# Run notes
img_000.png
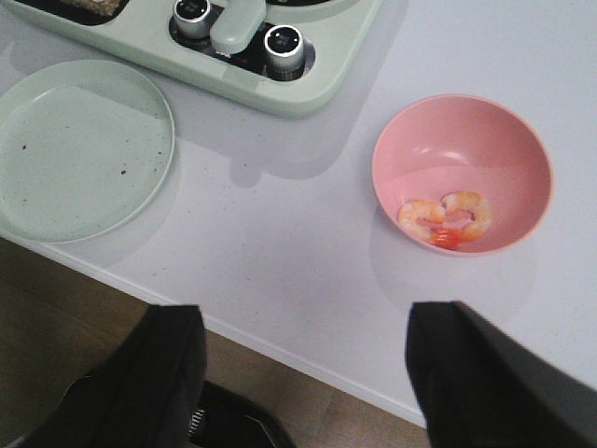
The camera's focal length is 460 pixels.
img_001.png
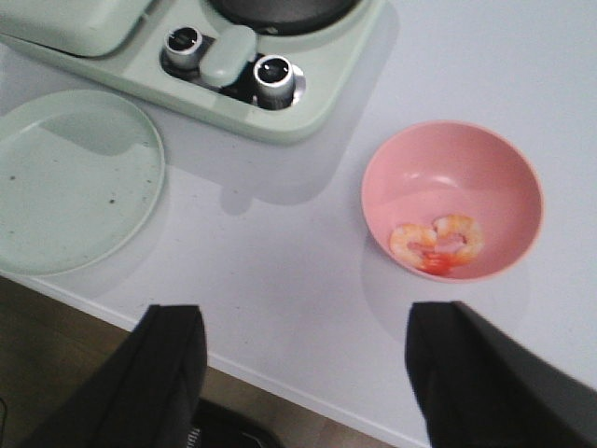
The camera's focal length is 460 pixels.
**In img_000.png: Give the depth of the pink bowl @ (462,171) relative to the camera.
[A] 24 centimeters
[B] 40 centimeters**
B

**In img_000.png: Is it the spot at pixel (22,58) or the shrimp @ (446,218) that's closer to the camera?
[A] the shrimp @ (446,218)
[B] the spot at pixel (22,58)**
A

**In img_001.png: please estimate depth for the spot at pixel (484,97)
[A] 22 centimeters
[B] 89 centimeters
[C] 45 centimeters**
C

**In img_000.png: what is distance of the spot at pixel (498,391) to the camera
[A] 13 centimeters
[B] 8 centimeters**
B

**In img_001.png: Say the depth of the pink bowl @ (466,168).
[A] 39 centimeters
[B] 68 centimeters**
A

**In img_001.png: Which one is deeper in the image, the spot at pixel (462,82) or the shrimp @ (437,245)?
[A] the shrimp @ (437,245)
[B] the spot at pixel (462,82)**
B

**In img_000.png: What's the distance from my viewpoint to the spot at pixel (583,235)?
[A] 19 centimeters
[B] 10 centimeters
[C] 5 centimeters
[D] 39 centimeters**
D

